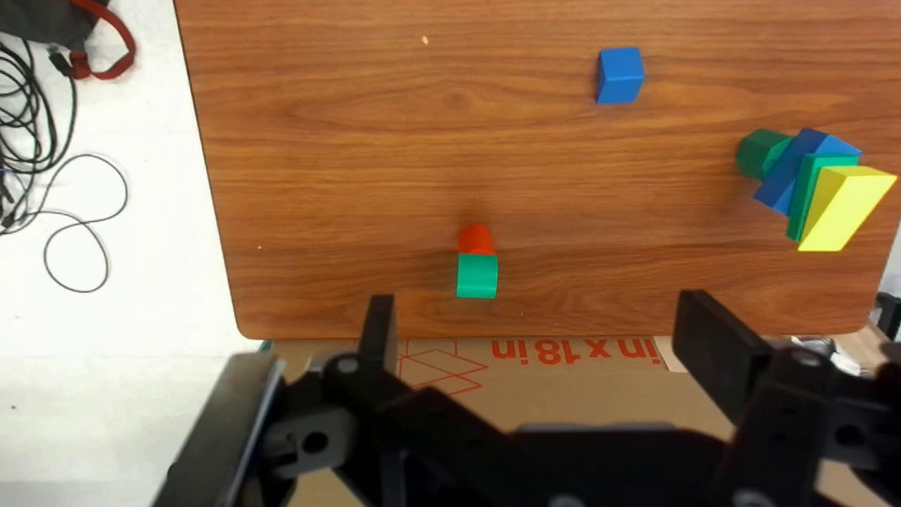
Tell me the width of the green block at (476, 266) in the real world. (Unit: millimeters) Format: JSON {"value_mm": 29}
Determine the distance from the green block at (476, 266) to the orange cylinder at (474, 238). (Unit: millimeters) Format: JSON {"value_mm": 50}
